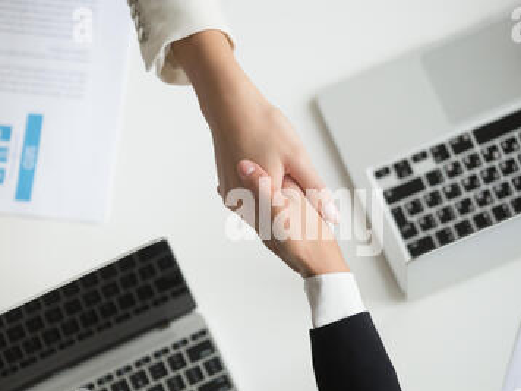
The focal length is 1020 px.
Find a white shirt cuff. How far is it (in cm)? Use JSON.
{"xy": [332, 298], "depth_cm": 101.0}
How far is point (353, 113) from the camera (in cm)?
113.2
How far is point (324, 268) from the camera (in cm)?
103.2
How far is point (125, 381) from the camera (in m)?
1.10
